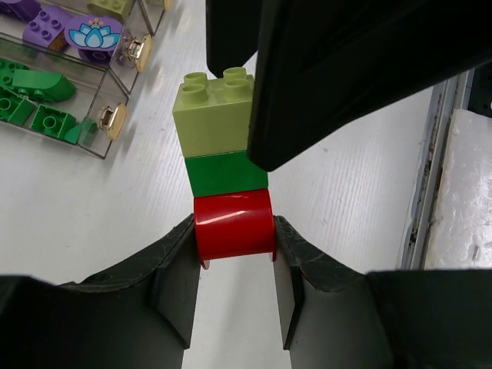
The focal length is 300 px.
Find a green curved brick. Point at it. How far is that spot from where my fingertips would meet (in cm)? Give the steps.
Where the fingertips would meet: at (236, 221), depth ≈ 14.9 cm
Green curved brick: at (43, 86), depth ≈ 31.0 cm
Forward = object depth - fingertip depth = 31.0 - 14.9 = 16.1 cm
Right of the fingertips ≈ -20.7 cm
Down from the fingertips ≈ -12.3 cm
Straight-line distance = √(forward² + right² + down²) = √(16.1² + (-20.7)² + (-12.3)²) = 29.0 cm
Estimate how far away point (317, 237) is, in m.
0.35
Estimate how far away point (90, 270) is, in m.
0.32
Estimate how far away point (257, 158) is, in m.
0.09
